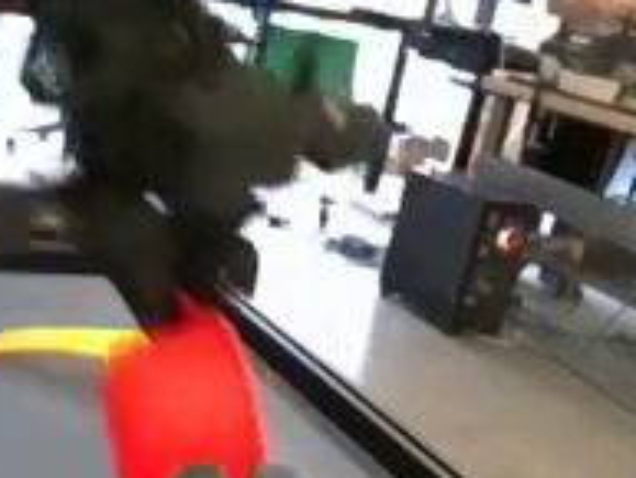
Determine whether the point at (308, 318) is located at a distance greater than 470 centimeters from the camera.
No
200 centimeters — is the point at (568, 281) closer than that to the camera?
No
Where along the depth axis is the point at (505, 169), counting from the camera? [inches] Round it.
Approximately 148 inches
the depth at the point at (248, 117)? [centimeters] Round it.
Approximately 39 centimeters
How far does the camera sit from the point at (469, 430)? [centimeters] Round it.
Approximately 277 centimeters
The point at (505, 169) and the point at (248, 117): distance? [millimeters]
Approximately 3437 millimeters
